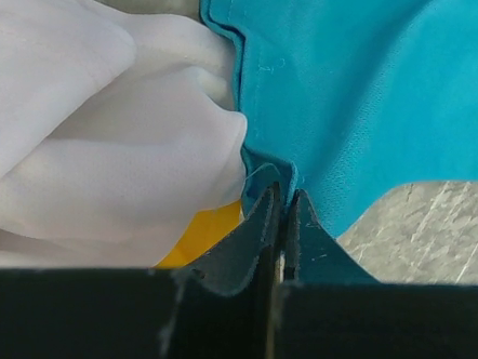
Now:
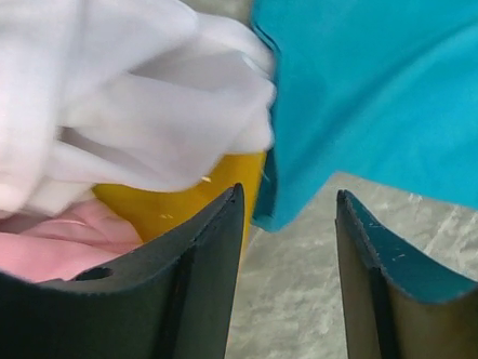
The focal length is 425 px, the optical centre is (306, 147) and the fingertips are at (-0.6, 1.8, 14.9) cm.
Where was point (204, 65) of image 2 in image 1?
[149, 97]
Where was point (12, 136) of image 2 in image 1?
out of view
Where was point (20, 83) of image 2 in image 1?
out of view
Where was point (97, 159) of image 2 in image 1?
[20, 257]
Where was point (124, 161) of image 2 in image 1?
[57, 253]
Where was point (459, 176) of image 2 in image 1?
[452, 151]
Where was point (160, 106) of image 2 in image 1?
[95, 181]
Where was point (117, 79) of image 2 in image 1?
[27, 157]
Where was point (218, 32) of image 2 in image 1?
[162, 38]
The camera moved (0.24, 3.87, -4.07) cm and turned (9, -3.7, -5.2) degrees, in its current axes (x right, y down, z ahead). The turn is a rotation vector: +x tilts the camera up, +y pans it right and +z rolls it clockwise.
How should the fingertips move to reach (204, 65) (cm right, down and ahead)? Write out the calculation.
In image 1: (149, 97)
Lens distortion: small
With the camera's turn undone = (149, 97) rotated by (-9, 3.7, 5.2) degrees = (183, 152)
Shift in y = 152 - 65 = 87 px
Pixels from centre = 152 - 147 = 5 px
Depth = (focal length · move down - pixels from centre · move ahead) / shift = (425 · 3.87 - 5 · (-4.07)) / 87 = (1644.75 - (-20.35)) / 87 = 1665.1 / 87 = 19.1 cm
Right of the camera = (x - centre x) · depth / focal length = (204 - 306) · 19.1 / 425 = -4.6 cm
Down from the camera = (y - centre y) · depth / focal length = (65 - 147) · 19.1 / 425 = -3.7 cm
From the fingertips = (right, down, depth) - fingertips = (-4.6, -3.7, 19.1) - (-0.6, 1.8, 14.9) = (-4.0, -5.5, 4.2) cm
Between the fingers? no
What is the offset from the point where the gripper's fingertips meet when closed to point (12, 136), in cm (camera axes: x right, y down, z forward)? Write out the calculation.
In image 1: out of view, so can't triangulate
Depth by eye ≈ 14.1 cm
Right of the camera ≈ -9.9 cm
Down from the camera ≈ -0.4 cm
From the fingertips = (right, down, depth) - fingertips = (-9.9, -0.4, 14.1) - (-0.6, 1.8, 14.9) = (-9.3, -2.2, -0.8) cm
Between the fingers? no
